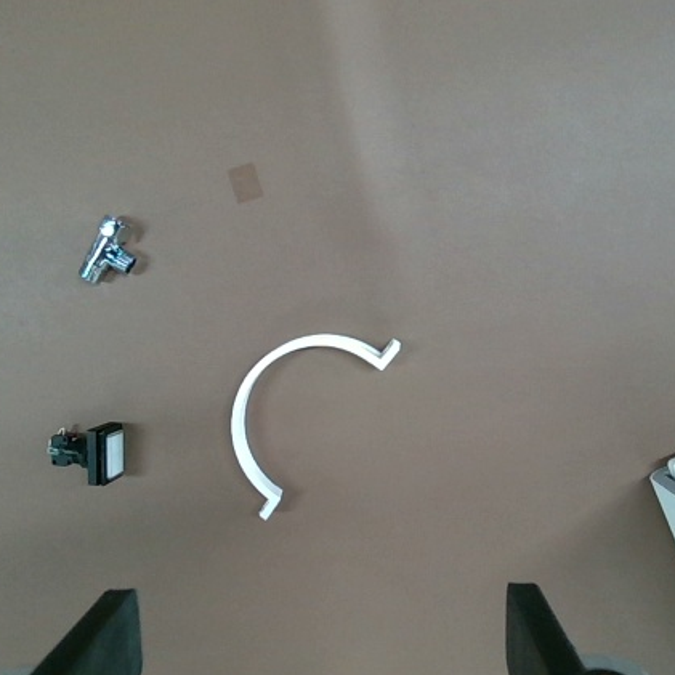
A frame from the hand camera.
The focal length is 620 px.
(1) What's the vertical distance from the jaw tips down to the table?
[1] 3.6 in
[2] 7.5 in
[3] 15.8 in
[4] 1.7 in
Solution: [3]
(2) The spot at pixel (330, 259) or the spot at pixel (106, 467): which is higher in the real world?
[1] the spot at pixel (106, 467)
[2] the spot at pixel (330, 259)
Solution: [1]
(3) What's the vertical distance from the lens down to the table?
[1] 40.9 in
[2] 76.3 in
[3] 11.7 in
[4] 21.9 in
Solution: [4]
